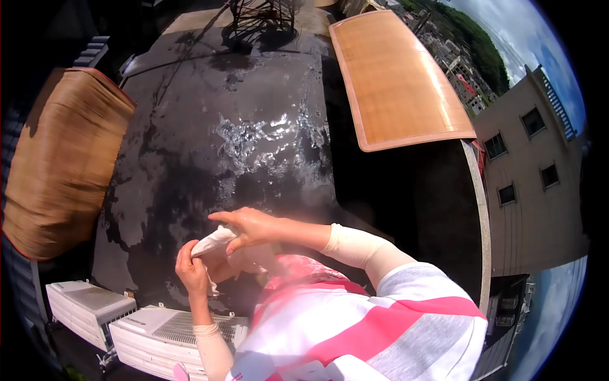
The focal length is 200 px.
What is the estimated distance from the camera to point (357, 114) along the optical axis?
4.034ft

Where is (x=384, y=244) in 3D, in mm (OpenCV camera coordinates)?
(168, 104, 340)

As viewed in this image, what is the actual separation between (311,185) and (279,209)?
0.957 ft

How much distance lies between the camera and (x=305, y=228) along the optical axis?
357mm

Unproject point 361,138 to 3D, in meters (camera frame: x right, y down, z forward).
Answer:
(0.419, -0.335, 1.188)

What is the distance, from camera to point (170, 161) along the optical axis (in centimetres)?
127.9

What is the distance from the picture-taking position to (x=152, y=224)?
1098 millimetres

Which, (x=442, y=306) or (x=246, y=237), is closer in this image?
(x=442, y=306)

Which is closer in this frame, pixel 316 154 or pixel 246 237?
pixel 246 237

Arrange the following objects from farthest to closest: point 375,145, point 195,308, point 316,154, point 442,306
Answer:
point 316,154
point 375,145
point 195,308
point 442,306

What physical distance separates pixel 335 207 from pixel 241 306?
95.2 cm

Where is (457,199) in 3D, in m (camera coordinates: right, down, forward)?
(1.125, 0.061, 1.027)

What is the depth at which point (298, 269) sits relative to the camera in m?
0.573

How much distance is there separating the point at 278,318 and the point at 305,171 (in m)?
1.269

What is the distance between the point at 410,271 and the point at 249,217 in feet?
0.908

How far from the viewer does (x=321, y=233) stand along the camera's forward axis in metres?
0.357

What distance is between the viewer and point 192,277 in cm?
31.8

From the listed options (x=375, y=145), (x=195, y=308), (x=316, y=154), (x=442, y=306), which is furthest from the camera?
(x=316, y=154)

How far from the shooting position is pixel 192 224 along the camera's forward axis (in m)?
1.174

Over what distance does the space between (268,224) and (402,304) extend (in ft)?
0.834

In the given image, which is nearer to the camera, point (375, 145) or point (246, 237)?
point (246, 237)

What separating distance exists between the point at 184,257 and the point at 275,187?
3.506 ft

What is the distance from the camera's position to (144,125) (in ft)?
4.071
